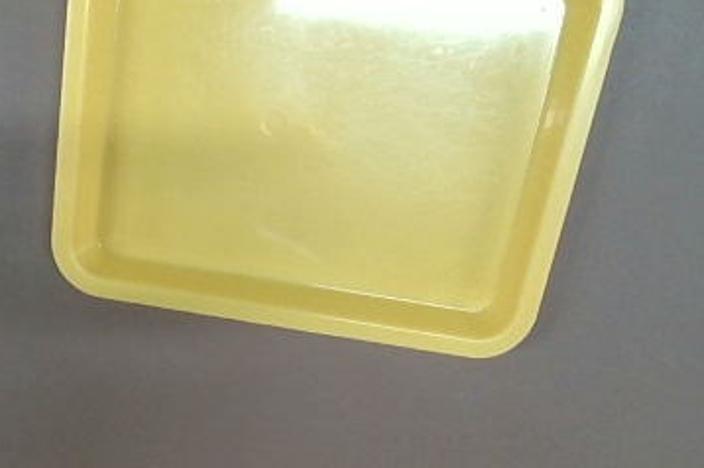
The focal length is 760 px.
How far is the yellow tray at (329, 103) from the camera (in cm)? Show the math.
Real size ≈ 32.9 cm
Edge pixels: (64, 79), (579, 157)
Size in the image = √((579 - 64)² + (157 - 79)²) = 521 px
Distance = focal length · real size / size in the image = 760 · 32.9 / 521 = 48.0 cm
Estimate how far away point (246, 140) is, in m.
0.515
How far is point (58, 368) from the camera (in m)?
0.580
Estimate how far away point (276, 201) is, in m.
0.526
